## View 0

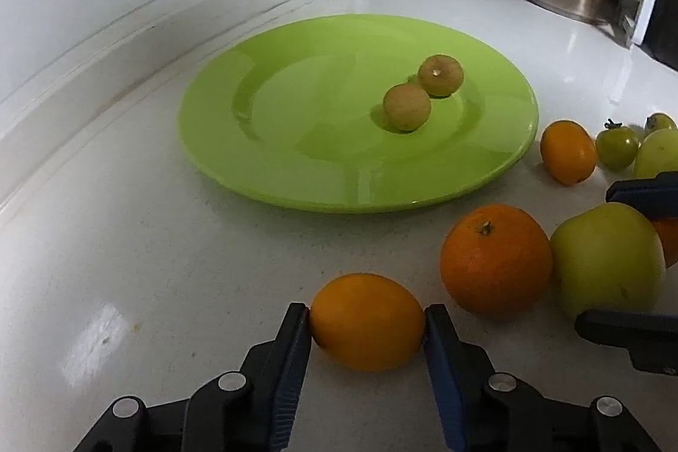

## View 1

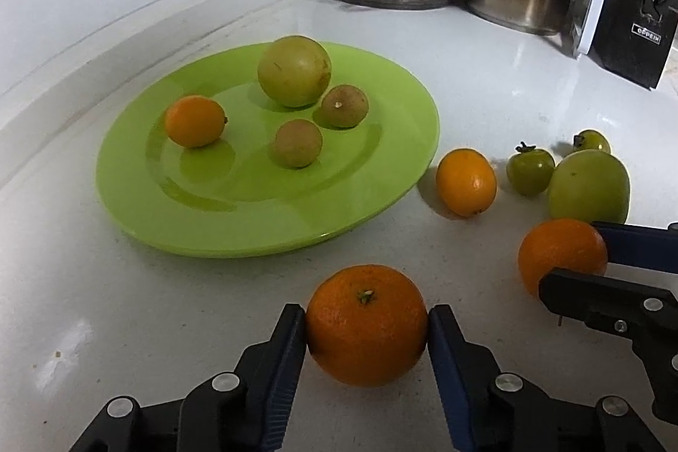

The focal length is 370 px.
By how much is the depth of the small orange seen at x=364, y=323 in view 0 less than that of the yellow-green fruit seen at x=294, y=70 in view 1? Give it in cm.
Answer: 11.0 centimetres.
